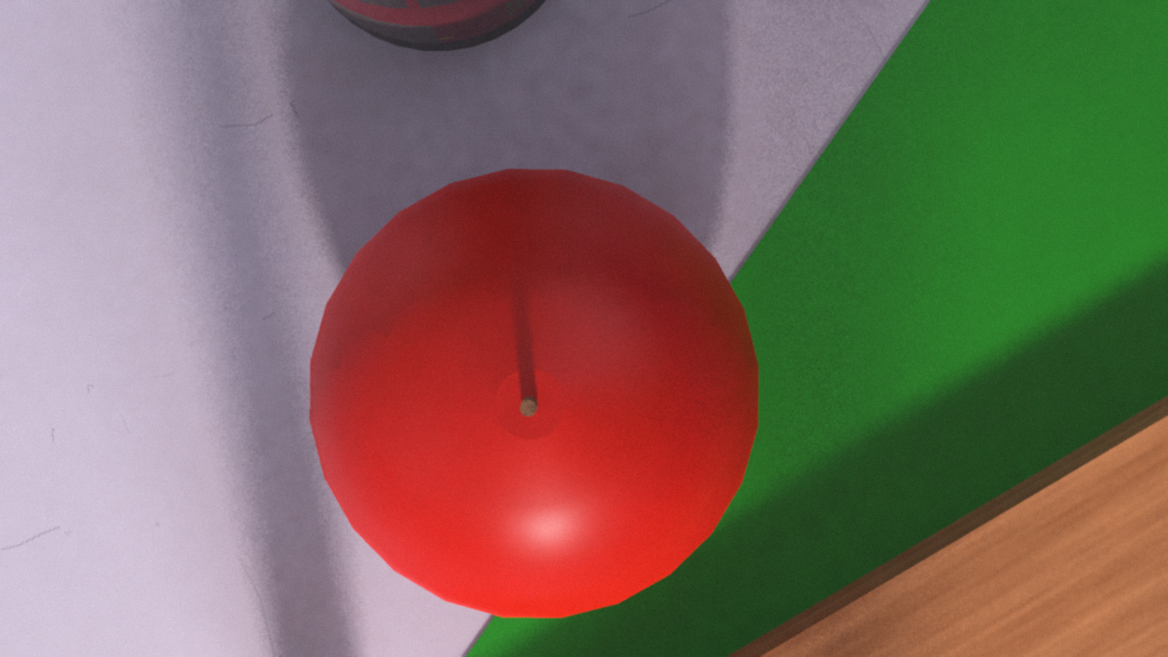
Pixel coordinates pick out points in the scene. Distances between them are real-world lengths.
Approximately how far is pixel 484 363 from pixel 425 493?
0.075 feet

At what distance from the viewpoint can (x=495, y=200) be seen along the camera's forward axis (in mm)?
356

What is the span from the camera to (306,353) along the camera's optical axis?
41.1cm

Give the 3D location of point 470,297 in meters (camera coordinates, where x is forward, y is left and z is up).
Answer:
(0.344, 0.018, 0.005)

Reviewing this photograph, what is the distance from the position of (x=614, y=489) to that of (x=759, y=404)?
73 millimetres

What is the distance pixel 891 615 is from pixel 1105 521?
4.2 centimetres

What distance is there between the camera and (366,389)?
349 mm

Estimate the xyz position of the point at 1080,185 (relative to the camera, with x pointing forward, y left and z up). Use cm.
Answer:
(41.0, -9.2, 2.6)

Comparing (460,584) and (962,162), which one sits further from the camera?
(962,162)

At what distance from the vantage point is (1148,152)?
16.13 inches

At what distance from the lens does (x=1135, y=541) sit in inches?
15.53

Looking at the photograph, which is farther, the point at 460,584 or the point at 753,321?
the point at 753,321

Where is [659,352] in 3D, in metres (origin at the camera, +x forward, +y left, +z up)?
(0.346, -0.012, -0.004)

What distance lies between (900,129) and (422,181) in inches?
3.50

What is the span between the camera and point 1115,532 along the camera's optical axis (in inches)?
15.53

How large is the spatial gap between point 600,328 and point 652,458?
22 millimetres

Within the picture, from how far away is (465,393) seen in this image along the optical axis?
1.120 ft

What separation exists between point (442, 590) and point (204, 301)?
0.083 m

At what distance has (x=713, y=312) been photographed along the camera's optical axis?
35.6 cm

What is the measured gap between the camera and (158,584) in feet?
1.352
